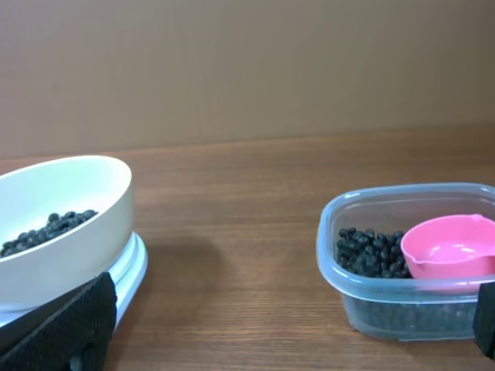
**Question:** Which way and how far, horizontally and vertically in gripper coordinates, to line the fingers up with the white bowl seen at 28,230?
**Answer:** Left 0.273 metres and down 0.151 metres

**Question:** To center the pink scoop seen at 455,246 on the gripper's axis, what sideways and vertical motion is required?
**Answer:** Right 0.118 metres and down 0.113 metres

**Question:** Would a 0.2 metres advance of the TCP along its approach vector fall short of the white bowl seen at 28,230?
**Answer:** Yes

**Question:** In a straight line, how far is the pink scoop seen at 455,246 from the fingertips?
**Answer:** 0.235 metres

